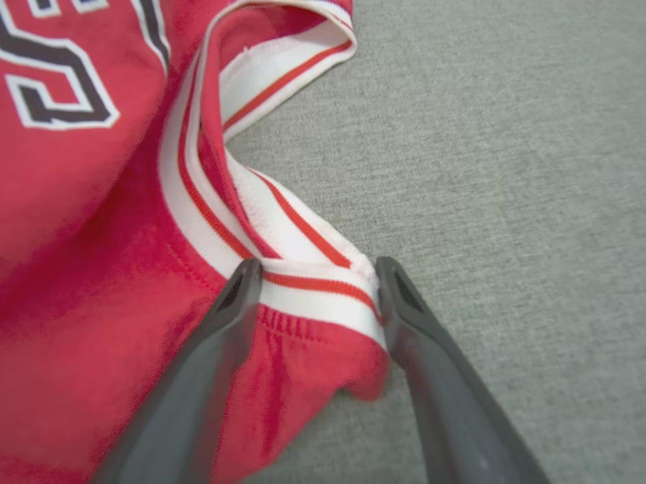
### I'd like the distance from the camera to the garment at column 44, row 222. Roughly is fine.
approx. 3 inches

### Would you say the surface at column 362, row 98 sits under 8.3 inches away from the camera?
yes

### Between the surface at column 394, row 205 and the surface at column 7, row 433, how far is it? Roughly is fine.
approx. 5 inches

### distance from camera to the surface at column 180, row 255? Roughly is fine.
approx. 4 inches

### What's the distance to the surface at column 7, row 433 from the camera position? Roughly is fine.
approx. 3 inches

